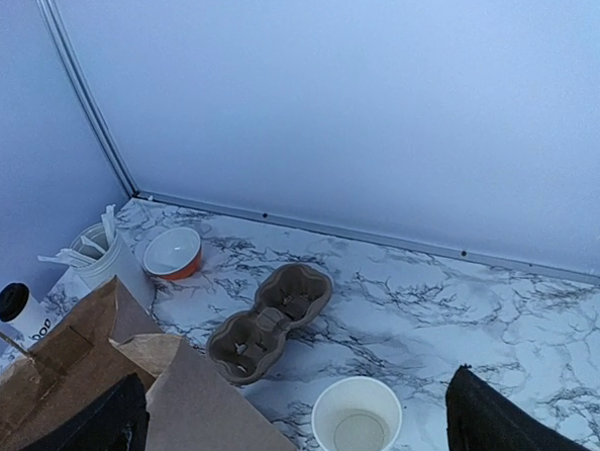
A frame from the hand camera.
In this image, the depth of pixel (290,147) is roughly 60 centimeters.
Of pixel (147,172) and pixel (273,255), the one nearer the lens is pixel (273,255).
Pixel (531,319) is at a depth of 45 centimeters.
The vector from pixel (147,172) to pixel (351,119) has a length of 58 centimeters.
In this image, the depth of pixel (64,252) is roughly 42 centimeters.
From where the picture was taken, pixel (351,119) is about 52 centimeters away.
The camera sees pixel (24,299) at a depth of 51 centimeters.
